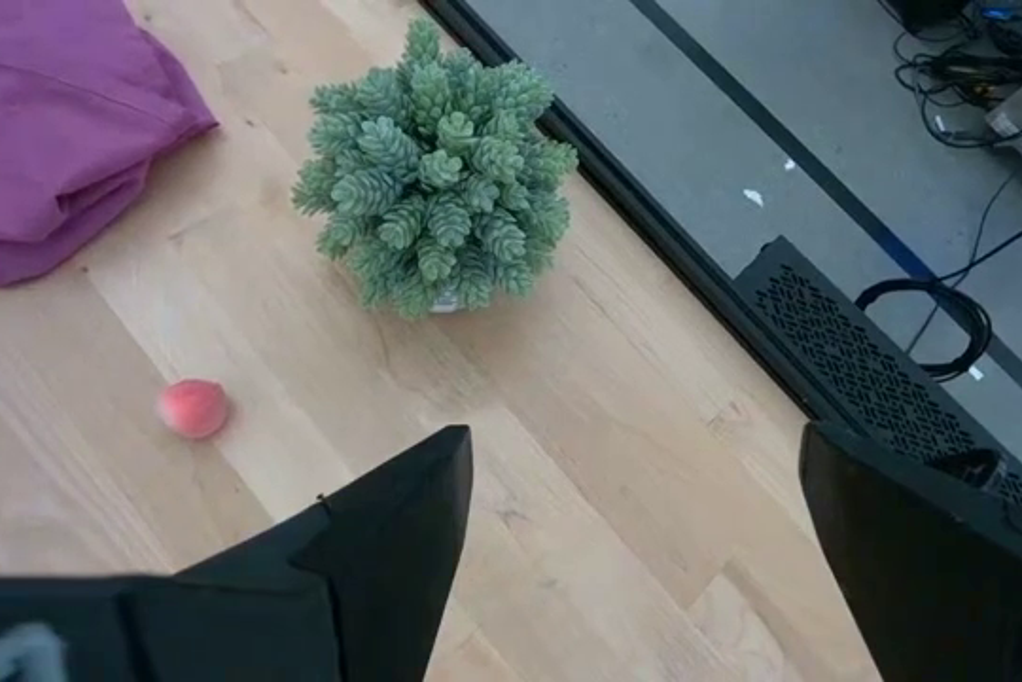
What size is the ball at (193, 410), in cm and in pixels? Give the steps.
Actual span ≈ 3.2 cm
Endpoints: (193, 379), (193, 438)
Span in pixels = 438 − 379 = 59 px
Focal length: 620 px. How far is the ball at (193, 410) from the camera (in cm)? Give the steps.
Depth = focal length × actual span ÷ span in pixels = 620 × 3.2 ÷ 59 = 33.6 cm
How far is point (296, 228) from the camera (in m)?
0.413
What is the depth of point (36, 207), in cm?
34.5
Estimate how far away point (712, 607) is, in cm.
38.2
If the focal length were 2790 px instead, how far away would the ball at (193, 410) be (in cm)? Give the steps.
Depth = focal length × actual span ÷ span in pixels = 2790 × 3.2 ÷ 59 = 151.3 cm
